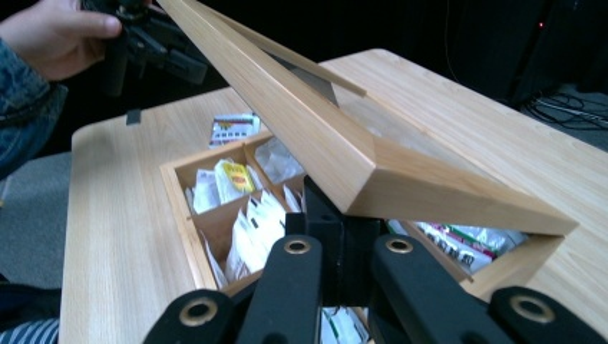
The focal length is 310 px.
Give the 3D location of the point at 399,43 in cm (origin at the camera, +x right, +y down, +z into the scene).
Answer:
(43.0, -57.6, 139.5)

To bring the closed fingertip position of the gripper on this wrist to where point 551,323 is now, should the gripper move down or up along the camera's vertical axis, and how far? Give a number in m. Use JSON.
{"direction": "down", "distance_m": 0.018}

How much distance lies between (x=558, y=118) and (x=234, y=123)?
1.720 meters

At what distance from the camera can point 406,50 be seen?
4.699 ft

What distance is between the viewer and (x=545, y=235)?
0.676 feet

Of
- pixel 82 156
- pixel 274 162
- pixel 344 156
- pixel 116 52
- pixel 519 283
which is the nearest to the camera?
pixel 344 156

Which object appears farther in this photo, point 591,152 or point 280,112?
point 591,152

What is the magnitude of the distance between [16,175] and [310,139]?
72.12 inches

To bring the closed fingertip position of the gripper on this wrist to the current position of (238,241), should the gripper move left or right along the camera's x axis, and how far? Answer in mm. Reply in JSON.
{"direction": "left", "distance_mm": 55}

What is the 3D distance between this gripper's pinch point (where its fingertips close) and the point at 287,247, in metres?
0.045

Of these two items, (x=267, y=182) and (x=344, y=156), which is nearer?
(x=344, y=156)

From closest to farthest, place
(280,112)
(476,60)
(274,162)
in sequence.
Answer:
1. (280,112)
2. (274,162)
3. (476,60)

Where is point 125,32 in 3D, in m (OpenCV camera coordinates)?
(-0.184, -0.144, 0.320)

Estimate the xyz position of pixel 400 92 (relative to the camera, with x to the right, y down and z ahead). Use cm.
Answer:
(16.1, -13.1, 51.5)

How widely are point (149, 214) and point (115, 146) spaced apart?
0.532ft

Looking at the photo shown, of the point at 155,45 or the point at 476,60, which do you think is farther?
the point at 476,60

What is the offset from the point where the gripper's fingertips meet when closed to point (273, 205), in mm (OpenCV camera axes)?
(-32, 19, 124)

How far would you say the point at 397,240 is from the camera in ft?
0.239

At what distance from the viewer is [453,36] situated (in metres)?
1.413

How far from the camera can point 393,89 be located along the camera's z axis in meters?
0.525

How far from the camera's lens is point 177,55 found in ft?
1.104

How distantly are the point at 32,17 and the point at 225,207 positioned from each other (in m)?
0.282

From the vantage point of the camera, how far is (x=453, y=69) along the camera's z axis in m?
1.494

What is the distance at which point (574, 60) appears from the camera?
1.501 metres

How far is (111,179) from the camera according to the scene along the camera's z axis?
1.261 ft

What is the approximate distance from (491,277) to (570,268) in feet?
0.471

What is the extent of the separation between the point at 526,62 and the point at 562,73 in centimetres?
40.4
